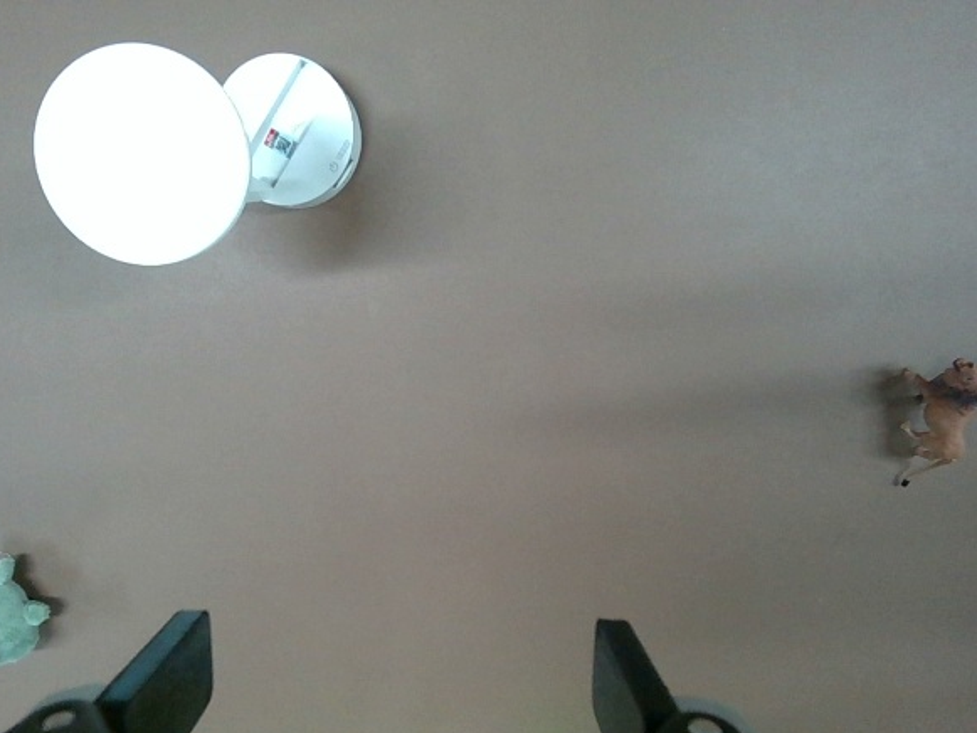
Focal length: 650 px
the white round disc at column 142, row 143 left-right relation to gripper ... Left.
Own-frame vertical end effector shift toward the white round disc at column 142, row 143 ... Up.
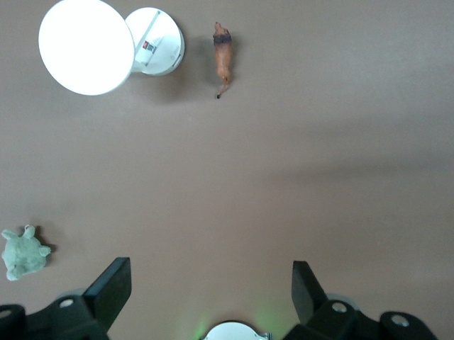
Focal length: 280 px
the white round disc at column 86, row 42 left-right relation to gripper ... Left.
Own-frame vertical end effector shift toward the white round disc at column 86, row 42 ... Up.
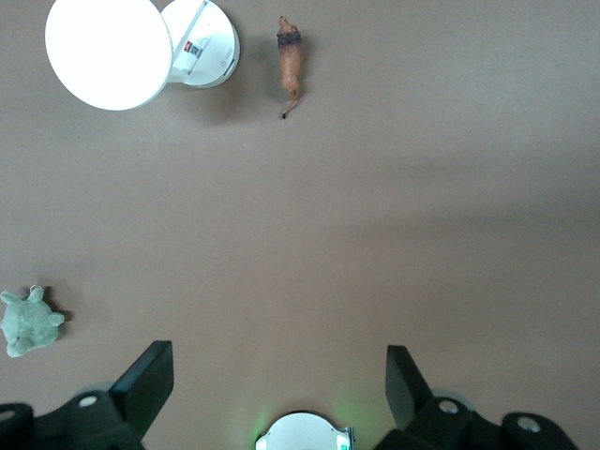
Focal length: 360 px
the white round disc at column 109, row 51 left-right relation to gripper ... Left.
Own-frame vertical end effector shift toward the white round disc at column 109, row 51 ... Up.
